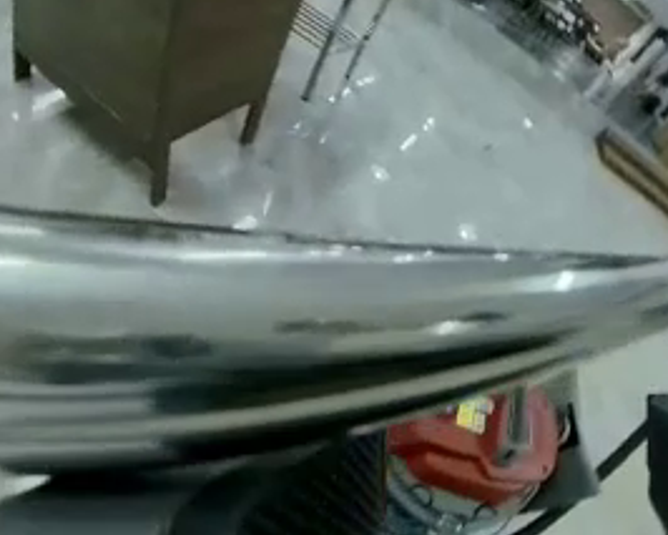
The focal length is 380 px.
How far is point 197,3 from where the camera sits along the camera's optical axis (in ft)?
2.533

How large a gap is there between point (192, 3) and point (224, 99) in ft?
1.140

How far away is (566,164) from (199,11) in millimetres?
2570

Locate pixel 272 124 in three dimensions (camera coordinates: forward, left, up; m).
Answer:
(1.506, 0.259, 0.538)

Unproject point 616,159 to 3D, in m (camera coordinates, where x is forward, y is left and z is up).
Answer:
(2.744, -2.528, 1.010)

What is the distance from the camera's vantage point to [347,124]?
5.506 ft

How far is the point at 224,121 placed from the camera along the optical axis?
1421 mm

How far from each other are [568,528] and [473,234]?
1124mm

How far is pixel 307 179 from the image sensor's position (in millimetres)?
1390

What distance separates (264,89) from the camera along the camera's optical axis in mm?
1237

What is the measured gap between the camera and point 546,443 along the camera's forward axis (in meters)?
0.520

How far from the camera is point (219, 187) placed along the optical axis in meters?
1.242

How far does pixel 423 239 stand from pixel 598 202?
172.4 cm

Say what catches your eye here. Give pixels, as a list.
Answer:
- chrome wand (204,310)

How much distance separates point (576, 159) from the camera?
253.2 cm

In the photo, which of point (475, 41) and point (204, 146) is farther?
point (475, 41)

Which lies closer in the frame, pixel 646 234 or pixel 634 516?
pixel 634 516
